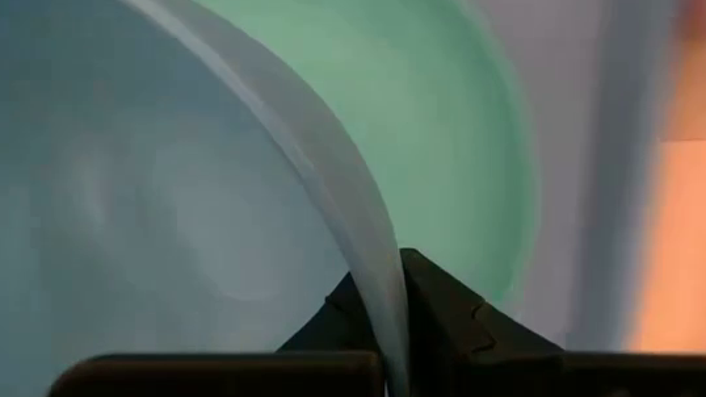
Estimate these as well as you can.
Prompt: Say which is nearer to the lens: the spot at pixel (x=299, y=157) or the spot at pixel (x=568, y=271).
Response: the spot at pixel (x=299, y=157)

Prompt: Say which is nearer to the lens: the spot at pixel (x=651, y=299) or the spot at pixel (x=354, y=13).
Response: the spot at pixel (x=354, y=13)

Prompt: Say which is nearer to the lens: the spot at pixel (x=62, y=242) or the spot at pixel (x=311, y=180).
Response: the spot at pixel (x=311, y=180)

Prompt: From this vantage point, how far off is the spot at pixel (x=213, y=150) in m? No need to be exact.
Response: 0.12 m

